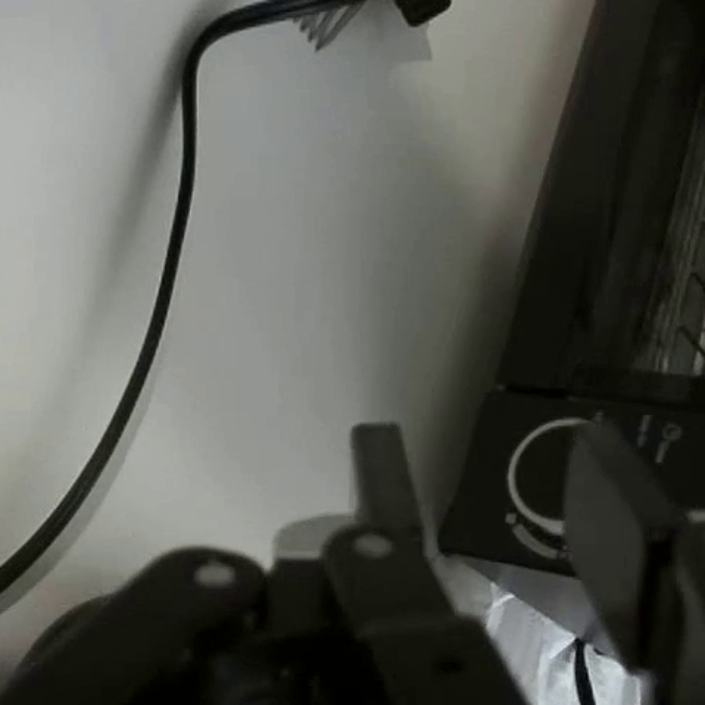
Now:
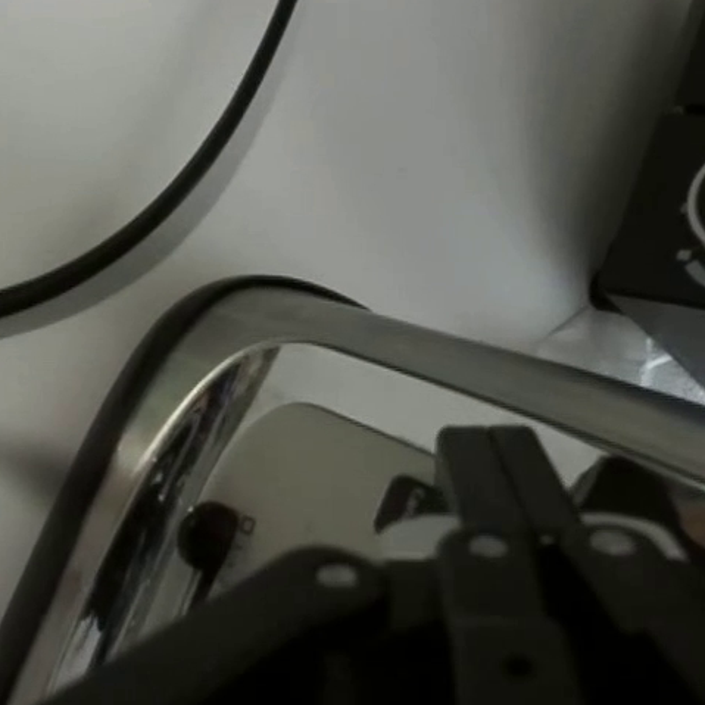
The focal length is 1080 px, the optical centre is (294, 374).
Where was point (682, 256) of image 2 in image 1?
[509, 520]
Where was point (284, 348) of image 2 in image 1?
hidden
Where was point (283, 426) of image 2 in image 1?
out of view
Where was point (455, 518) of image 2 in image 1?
on the gripper
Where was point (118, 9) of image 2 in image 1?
[0, 378]
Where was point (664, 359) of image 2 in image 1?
[511, 597]
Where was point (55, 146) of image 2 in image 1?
out of view
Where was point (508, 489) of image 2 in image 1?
on the gripper
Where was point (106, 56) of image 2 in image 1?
out of view
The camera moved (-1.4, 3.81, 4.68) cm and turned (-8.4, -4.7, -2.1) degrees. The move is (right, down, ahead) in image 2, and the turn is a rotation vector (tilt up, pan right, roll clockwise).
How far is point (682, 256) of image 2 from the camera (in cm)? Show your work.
In image 1: (509, 520)
Lens distortion: small
With the camera's turn undone = (509, 520) rotated by (8.4, 4.7, 2.1) degrees = (598, 372)
Disparity in y = 372 − 256 = 116 px
Pixels from centre = 372 − 374 = -2 px
Depth = (focal length × move down − pixels from centre × move ahead) / disparity = (1080 × 3.81 − (-2) × 4.68) / 116 = (4114.8 − (-9.36)) / 116 = 4124.16 / 116 = 35.6 cm
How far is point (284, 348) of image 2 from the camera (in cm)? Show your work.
In image 1: hidden, so can't triangulate
Depth ≈ 22.0 cm
